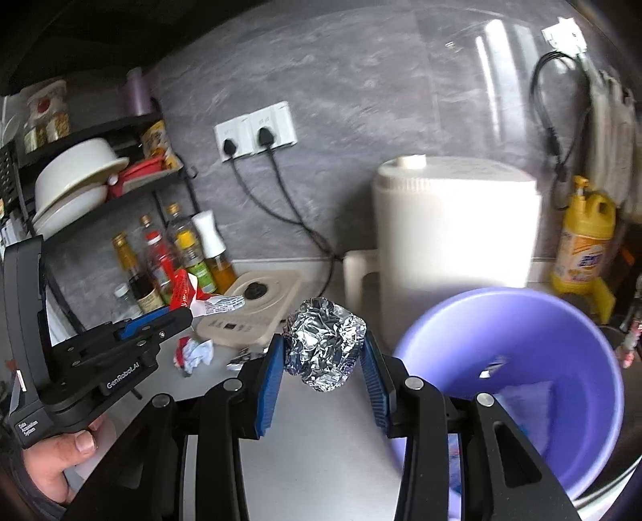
How much farther than the spot at 313,327 is the spot at 189,384 from the camera?
a: 91.3 centimetres
b: 181.6 centimetres
c: 45.9 centimetres
d: 23.1 centimetres
Answer: d: 23.1 centimetres
Give me the range from the camera to the spot at 451,135.
a: 58.6 centimetres
b: 32.9 centimetres
Answer: b: 32.9 centimetres
depth of the spot at 133,259
a: 165.1 centimetres
b: 84.0 centimetres
c: 21.8 centimetres
d: 42.8 centimetres
Answer: d: 42.8 centimetres
Compare the spot at 395,407 with the spot at 475,308: which one is closer to the camera?
a: the spot at 395,407
b: the spot at 475,308
Answer: a: the spot at 395,407
Give me the range from the camera to the spot at 402,395.
a: 7.0 centimetres
b: 3.4 centimetres
Answer: a: 7.0 centimetres
